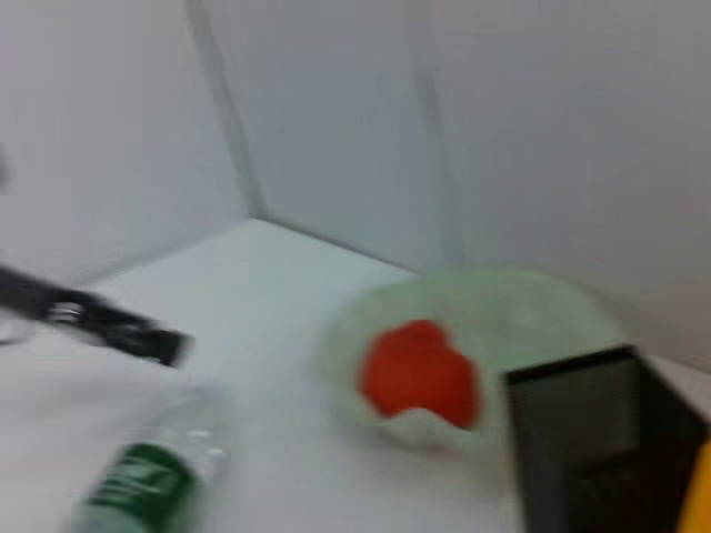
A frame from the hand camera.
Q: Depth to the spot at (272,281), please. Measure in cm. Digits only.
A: 77.4
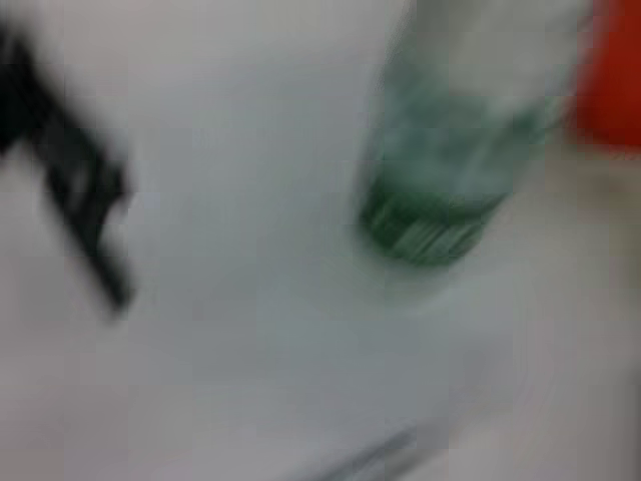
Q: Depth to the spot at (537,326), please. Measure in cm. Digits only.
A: 27.0
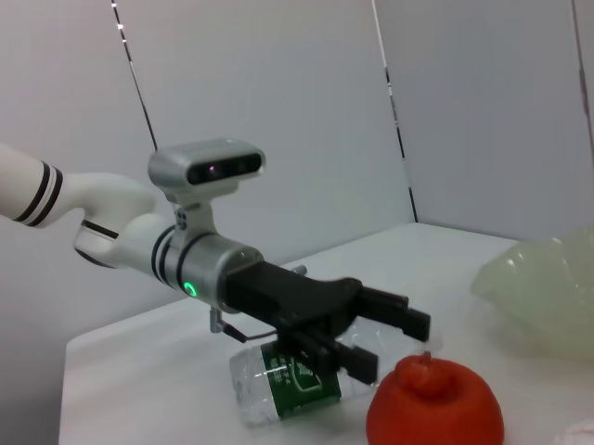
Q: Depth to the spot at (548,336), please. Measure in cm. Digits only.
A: 45.2
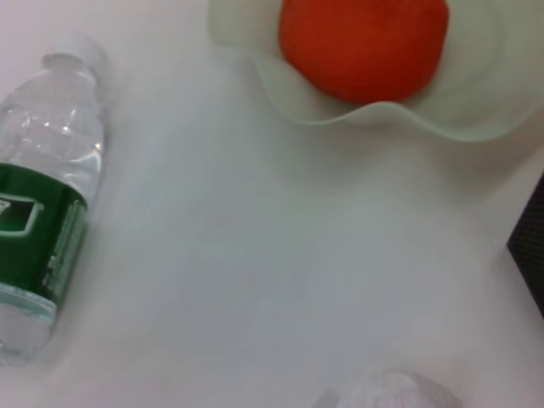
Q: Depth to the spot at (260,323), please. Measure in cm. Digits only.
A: 24.0
